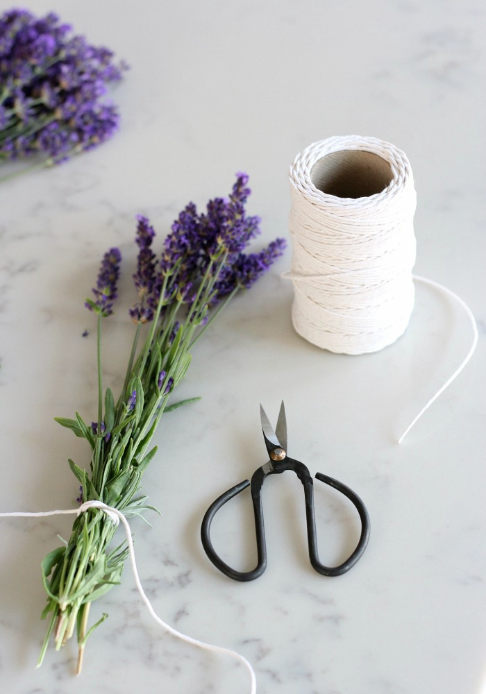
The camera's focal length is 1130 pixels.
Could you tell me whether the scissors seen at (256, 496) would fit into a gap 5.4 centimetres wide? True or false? False
